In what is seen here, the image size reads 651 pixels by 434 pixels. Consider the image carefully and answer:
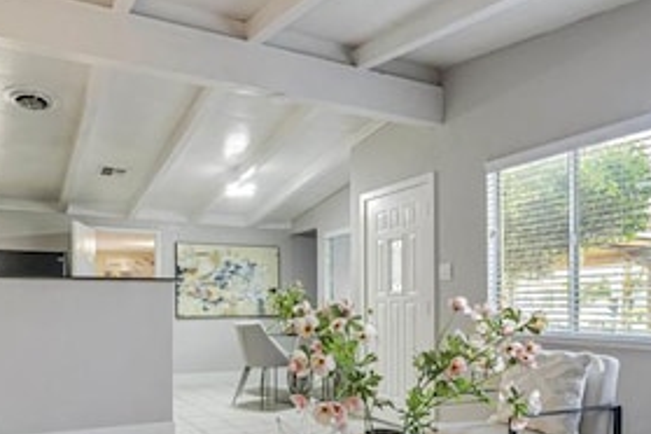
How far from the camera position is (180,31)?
368cm

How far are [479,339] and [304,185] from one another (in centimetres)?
575

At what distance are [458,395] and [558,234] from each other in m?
2.44

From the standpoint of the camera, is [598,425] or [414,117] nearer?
[598,425]

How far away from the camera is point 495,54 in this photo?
4172 millimetres

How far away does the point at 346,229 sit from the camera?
25.2 feet

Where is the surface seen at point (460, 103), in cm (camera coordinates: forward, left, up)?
(444, -94, 75)

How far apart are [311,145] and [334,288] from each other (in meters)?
2.54

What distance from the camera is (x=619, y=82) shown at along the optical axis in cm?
333

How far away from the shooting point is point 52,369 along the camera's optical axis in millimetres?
4107

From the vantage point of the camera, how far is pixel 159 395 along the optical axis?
442cm

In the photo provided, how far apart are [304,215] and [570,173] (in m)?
5.21

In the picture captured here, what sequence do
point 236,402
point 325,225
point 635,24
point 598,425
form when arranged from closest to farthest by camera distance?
point 598,425, point 635,24, point 236,402, point 325,225

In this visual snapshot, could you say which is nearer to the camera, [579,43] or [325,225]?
[579,43]

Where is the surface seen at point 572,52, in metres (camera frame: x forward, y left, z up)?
(3.61, -1.39, 0.90)

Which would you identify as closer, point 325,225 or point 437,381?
point 437,381

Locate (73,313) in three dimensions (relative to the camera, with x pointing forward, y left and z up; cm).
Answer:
(425, 171, -68)

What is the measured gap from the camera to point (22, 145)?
586cm

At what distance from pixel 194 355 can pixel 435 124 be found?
4809mm

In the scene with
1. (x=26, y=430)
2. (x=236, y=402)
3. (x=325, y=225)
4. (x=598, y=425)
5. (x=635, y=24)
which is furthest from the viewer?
(x=325, y=225)

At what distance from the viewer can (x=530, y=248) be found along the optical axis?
3.83 meters

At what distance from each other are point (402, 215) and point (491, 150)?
1047mm

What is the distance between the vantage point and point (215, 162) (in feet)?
21.0
